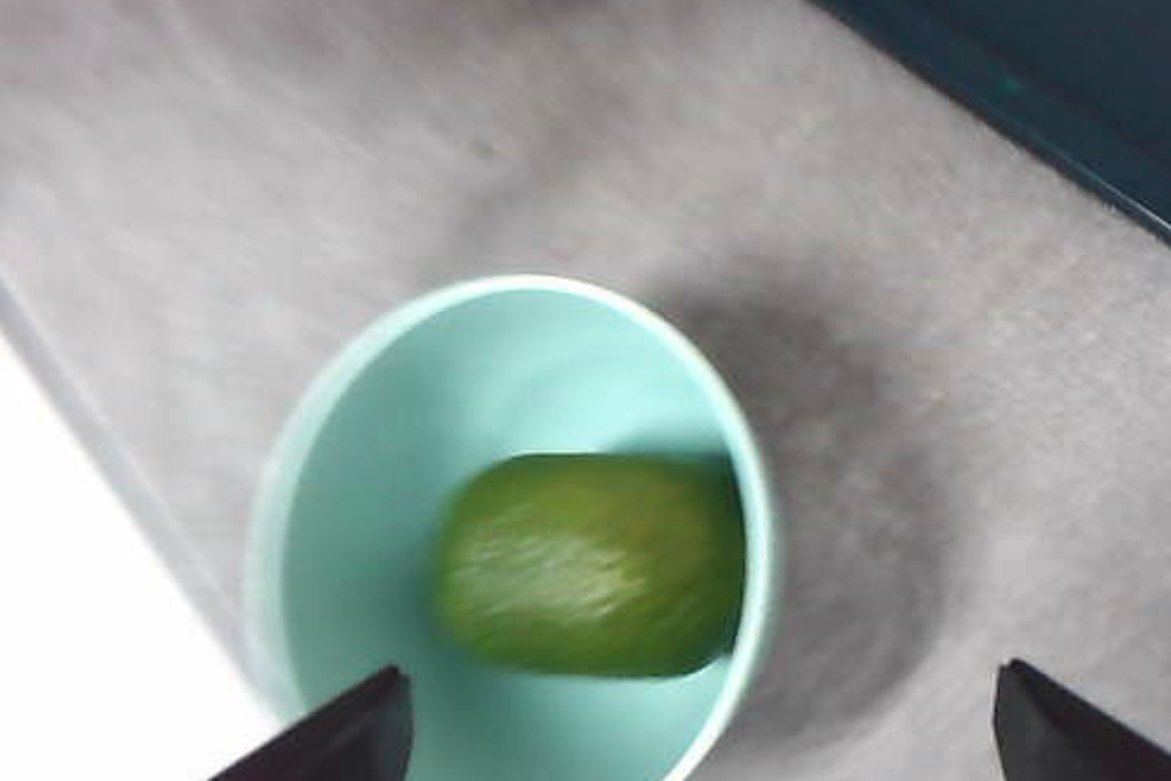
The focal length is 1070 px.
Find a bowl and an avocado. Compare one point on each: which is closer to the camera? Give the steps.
Bowl: pixel (401, 448), depth ≈ 25.6 cm
Avocado: pixel (591, 565), depth ≈ 22.0 cm
Compare the depths: 22.0 < 25.6
Closer: avocado
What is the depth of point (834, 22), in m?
0.270
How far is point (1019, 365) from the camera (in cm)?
24.1
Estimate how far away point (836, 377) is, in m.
0.257
